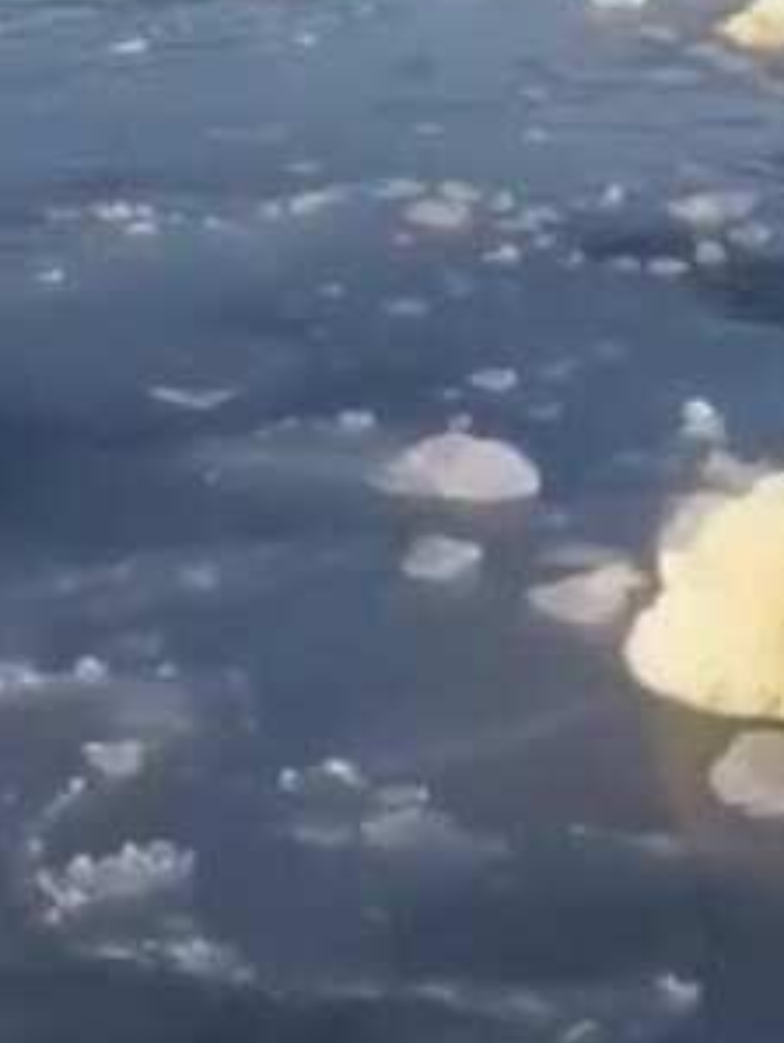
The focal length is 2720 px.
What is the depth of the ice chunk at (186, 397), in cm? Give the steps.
Edge pixels: (148, 394), (235, 398)
True span ≈ 20.8 cm
Apparent span = √((235 - 148)² + (398 - 394)²) = 87 px
Depth = focal length × true span / apparent span = 2720 × 20.8 / 87 = 650.3 cm
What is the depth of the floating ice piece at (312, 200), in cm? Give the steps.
Edge pixels: (286, 210), (346, 194)
True span ≈ 17.8 cm
Apparent span = √((346 - 286)² + (210 - 194)²) = 62 px
Depth = focal length × true span / apparent span = 2720 × 17.8 / 62 = 780.9 cm
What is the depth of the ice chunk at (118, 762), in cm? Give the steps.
Edge pixels: (82, 757), (148, 752)
True span ≈ 11.6 cm
Apparent span = √((148 - 82)² + (757 - 752)²) = 66 px
Depth = focal length × true span / apparent span = 2720 × 11.6 / 66 = 478.1 cm
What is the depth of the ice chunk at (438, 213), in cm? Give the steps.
Edge pixels: (404, 210), (471, 220)
True span ≈ 19.3 cm
Apparent span = √((471 - 404)² + (220 - 210)²) = 68 px
Depth = focal length × true span / apparent span = 2720 × 19.3 / 68 = 772.0 cm
